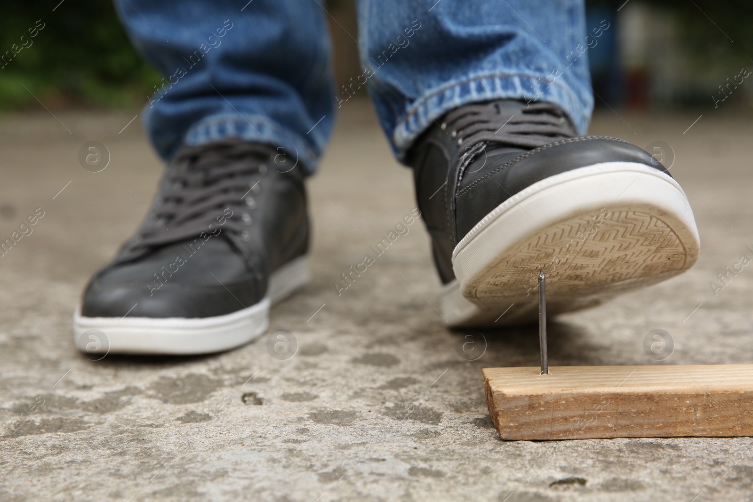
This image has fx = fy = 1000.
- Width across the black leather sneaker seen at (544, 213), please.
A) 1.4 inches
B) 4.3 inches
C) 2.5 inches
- B
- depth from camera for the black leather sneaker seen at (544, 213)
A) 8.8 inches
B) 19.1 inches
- B
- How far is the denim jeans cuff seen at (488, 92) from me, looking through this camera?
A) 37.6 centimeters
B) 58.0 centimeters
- B
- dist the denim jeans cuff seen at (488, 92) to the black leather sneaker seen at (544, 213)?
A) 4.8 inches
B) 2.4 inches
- A
